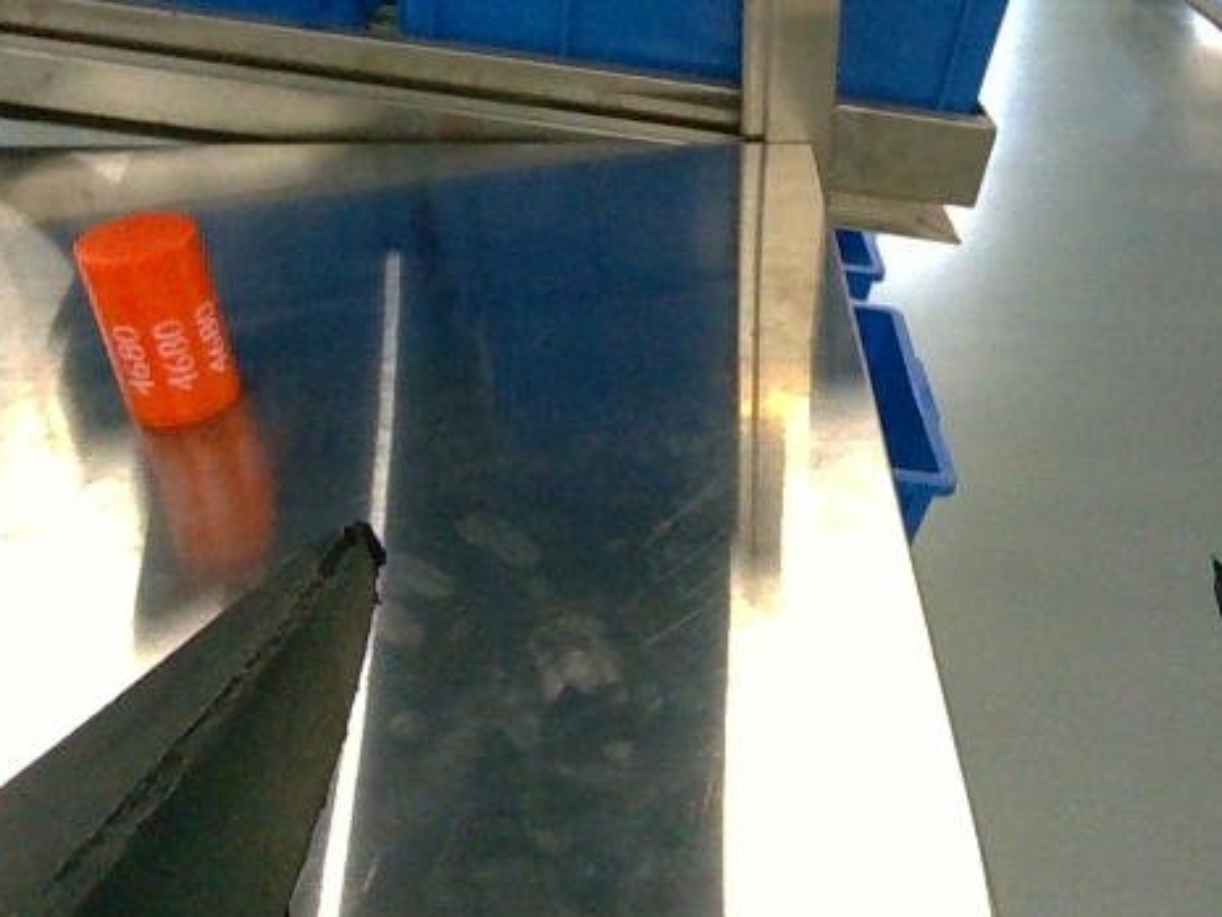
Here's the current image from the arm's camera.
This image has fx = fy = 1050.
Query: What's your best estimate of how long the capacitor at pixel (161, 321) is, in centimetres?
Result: about 9.2 cm
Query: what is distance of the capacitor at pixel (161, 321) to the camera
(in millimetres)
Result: about 433 mm
